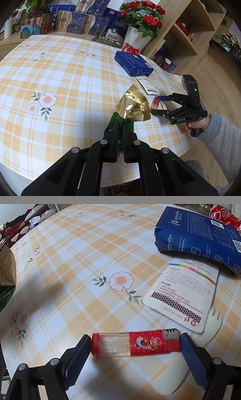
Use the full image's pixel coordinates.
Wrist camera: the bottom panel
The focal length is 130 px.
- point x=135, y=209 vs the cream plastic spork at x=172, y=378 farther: point x=135, y=209
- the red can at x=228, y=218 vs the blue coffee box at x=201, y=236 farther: the red can
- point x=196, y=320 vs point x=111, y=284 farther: point x=111, y=284
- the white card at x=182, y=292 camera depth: 4.8 inches
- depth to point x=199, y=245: 4.9 inches
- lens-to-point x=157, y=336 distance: 4.3 inches
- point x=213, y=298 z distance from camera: 4.9 inches
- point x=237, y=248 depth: 4.4 inches
